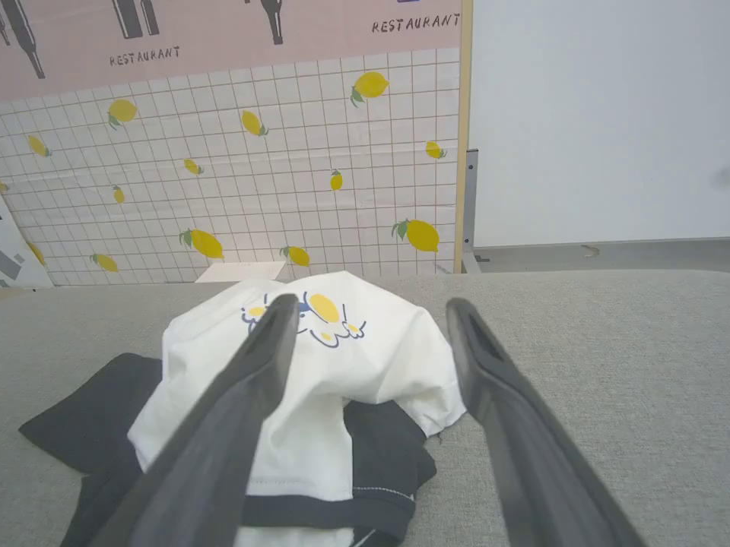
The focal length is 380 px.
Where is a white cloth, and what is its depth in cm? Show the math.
Location: (372, 352)
Edges: (291, 494), (307, 278)
Span in pixels = sqrt((307 - 291)^2 + (494 - 278)^2) = 217 px
Real span: about 12.3 cm
Depth = focal length * real span / span in pixels = 380 * 12.3 / 217 = 21.5 cm
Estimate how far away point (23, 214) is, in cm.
105.6
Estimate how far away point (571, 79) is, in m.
0.89
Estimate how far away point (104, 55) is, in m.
0.82
